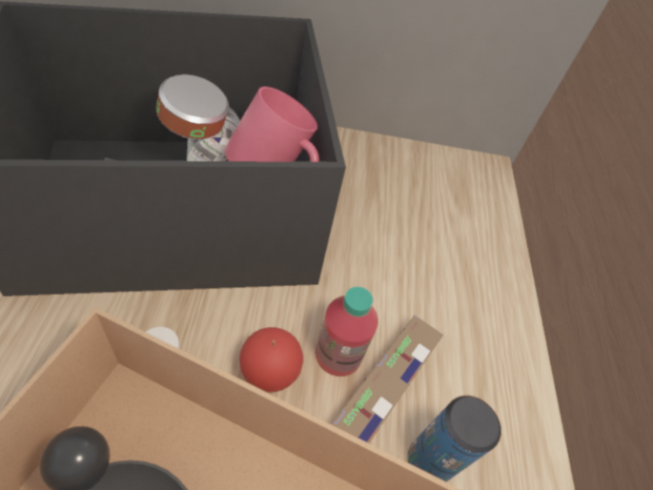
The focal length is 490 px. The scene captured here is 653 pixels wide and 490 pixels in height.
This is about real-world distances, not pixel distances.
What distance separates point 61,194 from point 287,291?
30.1cm

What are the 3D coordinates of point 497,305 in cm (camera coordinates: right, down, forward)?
(24.2, 8.6, 70.1)

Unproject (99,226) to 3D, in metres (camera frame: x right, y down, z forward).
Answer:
(-0.246, -0.020, 0.525)

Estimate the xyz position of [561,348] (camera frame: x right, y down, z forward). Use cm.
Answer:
(75.5, 33.2, 159.3)

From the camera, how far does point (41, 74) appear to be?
0.685m

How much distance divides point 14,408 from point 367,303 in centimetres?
33.6

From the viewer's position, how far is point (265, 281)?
0.654 metres

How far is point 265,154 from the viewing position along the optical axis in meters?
0.569

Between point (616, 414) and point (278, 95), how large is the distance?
56.76 inches

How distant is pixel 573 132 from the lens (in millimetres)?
2355

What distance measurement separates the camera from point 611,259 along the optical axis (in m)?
1.872

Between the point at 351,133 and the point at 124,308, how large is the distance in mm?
499

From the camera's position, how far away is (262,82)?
0.747 metres

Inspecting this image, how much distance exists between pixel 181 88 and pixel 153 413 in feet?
1.261

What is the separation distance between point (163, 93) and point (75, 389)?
34.6 centimetres

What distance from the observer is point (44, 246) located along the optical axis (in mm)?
538

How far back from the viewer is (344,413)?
535 millimetres

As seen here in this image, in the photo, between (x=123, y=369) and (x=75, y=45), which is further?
(x=75, y=45)

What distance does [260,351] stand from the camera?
53.3cm
